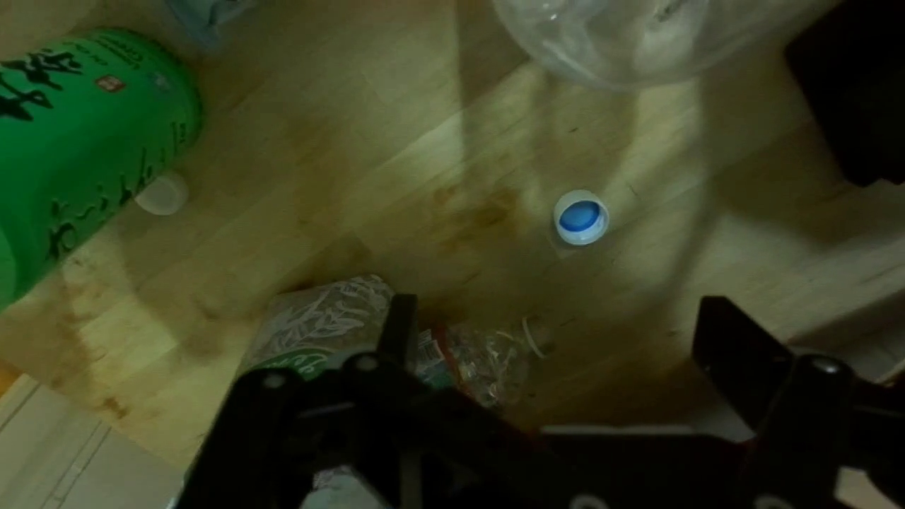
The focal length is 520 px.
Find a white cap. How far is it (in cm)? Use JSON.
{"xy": [580, 211], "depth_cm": 31.1}
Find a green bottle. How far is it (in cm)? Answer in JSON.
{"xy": [99, 92], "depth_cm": 19.6}
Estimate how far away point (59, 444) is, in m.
1.437
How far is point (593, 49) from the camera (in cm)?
26.4
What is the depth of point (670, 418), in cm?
41.5
